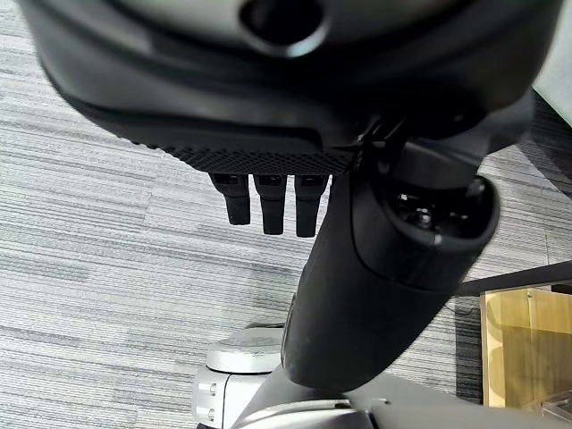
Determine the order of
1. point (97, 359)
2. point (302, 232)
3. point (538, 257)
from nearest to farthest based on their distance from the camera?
point (302, 232)
point (97, 359)
point (538, 257)

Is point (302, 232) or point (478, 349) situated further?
point (478, 349)

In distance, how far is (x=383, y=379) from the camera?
0.10 meters

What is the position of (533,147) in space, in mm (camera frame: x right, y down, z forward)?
(575, -190, 666)

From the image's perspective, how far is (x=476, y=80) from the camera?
0.147ft

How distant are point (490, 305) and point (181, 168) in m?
0.64

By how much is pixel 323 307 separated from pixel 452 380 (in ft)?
1.94

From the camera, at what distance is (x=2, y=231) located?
47.6cm

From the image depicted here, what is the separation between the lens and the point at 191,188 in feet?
1.78

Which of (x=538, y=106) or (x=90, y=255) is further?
(x=538, y=106)

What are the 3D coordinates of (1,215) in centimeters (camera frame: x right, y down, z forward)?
(-53.6, -1.5, 48.1)

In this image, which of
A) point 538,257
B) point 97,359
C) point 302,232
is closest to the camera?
point 302,232

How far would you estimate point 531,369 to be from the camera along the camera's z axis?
1.447 ft

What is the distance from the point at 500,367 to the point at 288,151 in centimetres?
58.4

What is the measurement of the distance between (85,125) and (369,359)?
68.1 cm

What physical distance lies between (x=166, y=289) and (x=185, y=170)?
0.766 feet

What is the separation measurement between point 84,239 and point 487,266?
794 millimetres

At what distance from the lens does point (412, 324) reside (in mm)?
61

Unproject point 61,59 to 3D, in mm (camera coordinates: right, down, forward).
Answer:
(-38, -27, 43)

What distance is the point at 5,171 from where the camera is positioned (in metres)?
0.50

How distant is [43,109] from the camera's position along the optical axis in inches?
20.92

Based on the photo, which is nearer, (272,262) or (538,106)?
(272,262)

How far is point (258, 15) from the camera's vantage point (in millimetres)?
38
